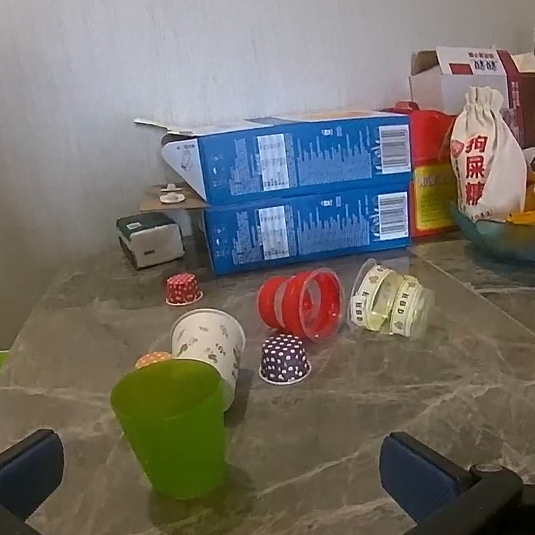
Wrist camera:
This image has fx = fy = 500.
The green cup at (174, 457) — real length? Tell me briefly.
3.9 in.
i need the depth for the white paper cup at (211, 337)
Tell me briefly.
Depth: 17.2 in.
